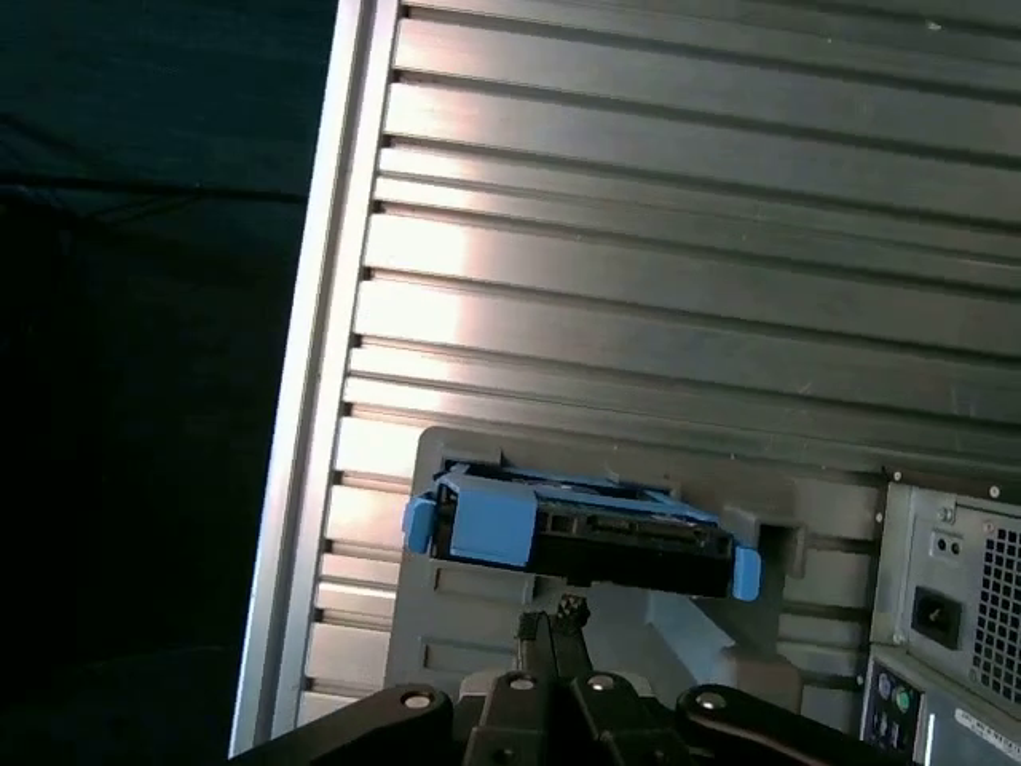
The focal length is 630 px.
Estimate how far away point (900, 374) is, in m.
0.367
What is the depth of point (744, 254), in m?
0.370
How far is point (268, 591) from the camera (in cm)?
35.8
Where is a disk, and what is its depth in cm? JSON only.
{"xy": [583, 541], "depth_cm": 20.9}
